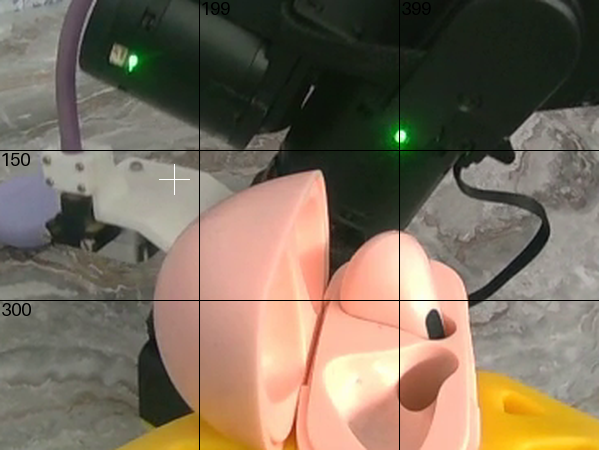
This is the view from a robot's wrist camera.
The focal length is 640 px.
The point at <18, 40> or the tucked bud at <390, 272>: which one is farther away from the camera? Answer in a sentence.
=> Measured from the camera, the farther of the point at <18, 40> and the tucked bud at <390, 272> is the point at <18, 40>.
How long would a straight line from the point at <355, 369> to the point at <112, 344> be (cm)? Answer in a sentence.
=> In the real scene, the point at <355, 369> and the point at <112, 344> are separated by 31.4 cm, point to point.
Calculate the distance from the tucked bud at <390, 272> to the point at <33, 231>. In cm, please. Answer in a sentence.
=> The estimated distance from the point at <33, 231> to the tucked bud at <390, 272> is 34.9 cm.
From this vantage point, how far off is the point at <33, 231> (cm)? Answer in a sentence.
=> Relative to the camera, the point at <33, 231> sits at a depth of 39.1 cm.
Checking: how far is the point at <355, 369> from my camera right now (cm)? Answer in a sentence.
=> The point at <355, 369> appears at a camera distance of 7.8 cm.
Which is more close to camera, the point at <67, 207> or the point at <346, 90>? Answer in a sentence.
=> Measured from the camera, the closer of the point at <67, 207> and the point at <346, 90> is the point at <346, 90>.
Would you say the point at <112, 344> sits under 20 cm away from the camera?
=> No.
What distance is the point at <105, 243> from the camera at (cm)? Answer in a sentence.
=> The camera is separated from the point at <105, 243> by 27.1 cm.
